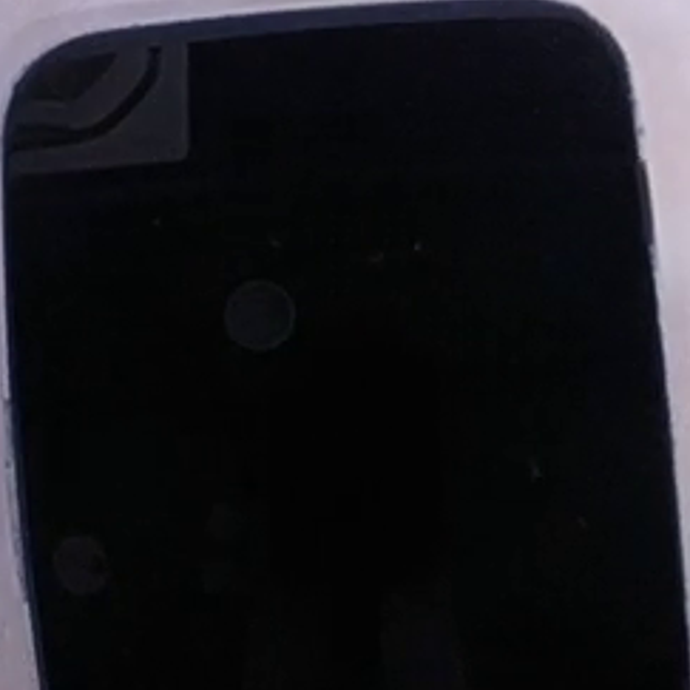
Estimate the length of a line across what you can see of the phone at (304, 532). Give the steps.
Real size ≈ 7.4 cm
Opposite edges: (26, 557), (674, 499)
Apparent size = √((674 − 26)² + (557 − 499)²) = 651 px
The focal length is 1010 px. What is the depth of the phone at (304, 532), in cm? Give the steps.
Distance = focal length × real size / apparent size = 1010 × 7.4 / 651 = 11.5 cm
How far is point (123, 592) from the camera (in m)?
0.107
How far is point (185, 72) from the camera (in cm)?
11.0
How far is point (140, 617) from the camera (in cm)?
10.7
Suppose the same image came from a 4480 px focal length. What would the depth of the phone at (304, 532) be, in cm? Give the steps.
Distance = focal length × real size / apparent size = 4480 × 7.4 / 651 = 50.9 cm
